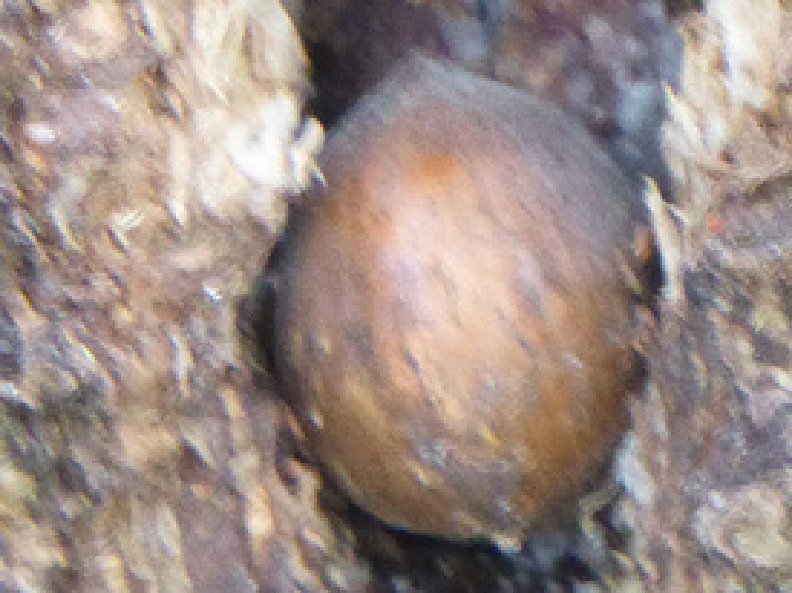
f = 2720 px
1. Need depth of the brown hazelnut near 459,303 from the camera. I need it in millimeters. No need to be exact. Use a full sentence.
The picture puts the brown hazelnut near 459,303 at a depth of 105mm.
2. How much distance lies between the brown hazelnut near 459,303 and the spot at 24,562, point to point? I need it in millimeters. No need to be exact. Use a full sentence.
The spot at 24,562 lies at a distance from the brown hazelnut near 459,303 of about 19mm.
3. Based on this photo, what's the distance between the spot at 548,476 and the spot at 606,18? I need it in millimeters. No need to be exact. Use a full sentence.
The direct distance between the spot at 548,476 and the spot at 606,18 works out to 21mm.
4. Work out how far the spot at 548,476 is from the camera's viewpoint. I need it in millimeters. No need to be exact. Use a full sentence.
As far as I can tell, the spot at 548,476 is 107mm from the camera.
